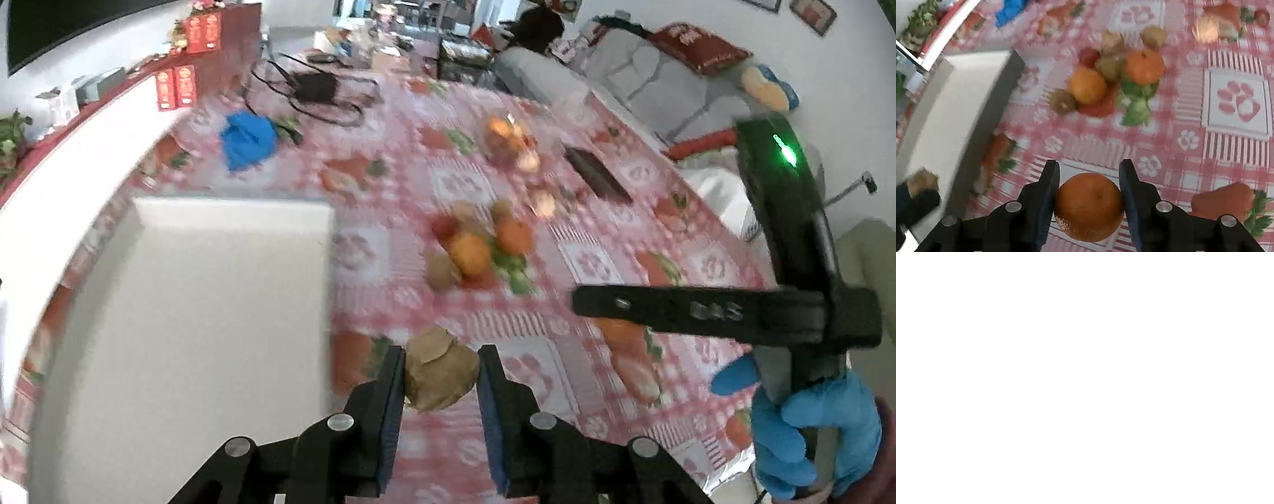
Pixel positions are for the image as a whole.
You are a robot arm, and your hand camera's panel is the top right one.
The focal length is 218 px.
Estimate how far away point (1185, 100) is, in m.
0.191
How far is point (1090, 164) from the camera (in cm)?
19.3
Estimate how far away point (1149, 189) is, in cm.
9.0
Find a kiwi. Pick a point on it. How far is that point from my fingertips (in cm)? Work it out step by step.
Where the fingertips would meet: pixel (1090, 169), depth: about 12.9 cm
Kiwi: pixel (1062, 101), depth: about 21.3 cm
Forward = object depth - fingertip depth = 21.3 - 12.9 = 8.4 cm
Right of the fingertips: about -2.6 cm
Down from the fingertips: about -4.5 cm
Straight-line distance = sqrt(forward^2 + right^2 + down^2) = sqrt(8.4^2 + (-2.6)^2 + (-4.5)^2) = 9.9 cm
